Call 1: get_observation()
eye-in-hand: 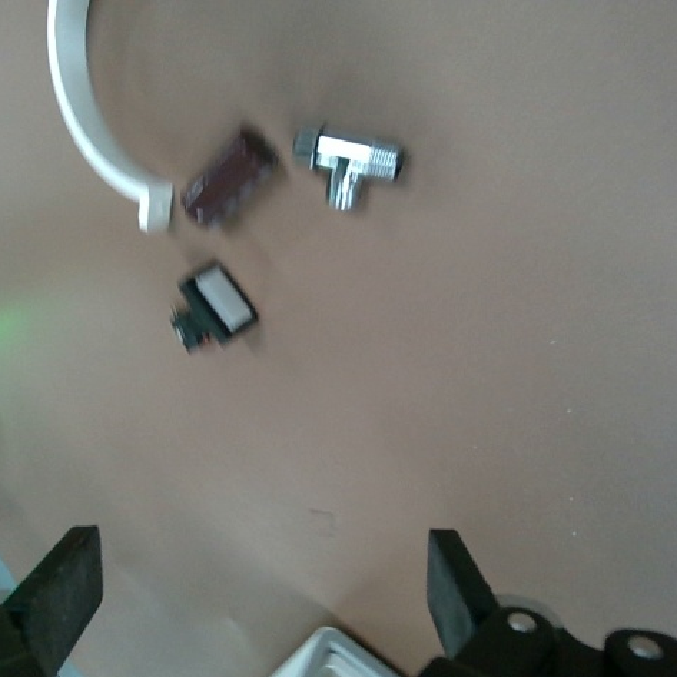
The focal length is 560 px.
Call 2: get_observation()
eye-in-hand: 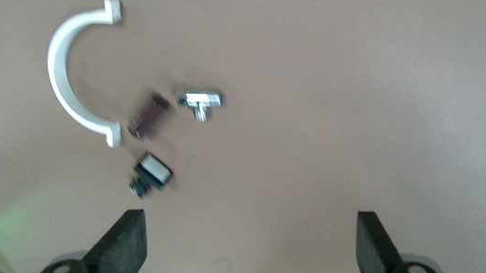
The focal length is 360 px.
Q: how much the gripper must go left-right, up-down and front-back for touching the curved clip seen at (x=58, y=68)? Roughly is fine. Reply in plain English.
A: 28 cm to the left, 7 cm up and 33 cm forward in the gripper frame.
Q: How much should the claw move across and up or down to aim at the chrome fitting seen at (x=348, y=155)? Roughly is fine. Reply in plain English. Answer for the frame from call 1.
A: 4 cm to the right and 15 cm up to line up with the chrome fitting seen at (x=348, y=155).
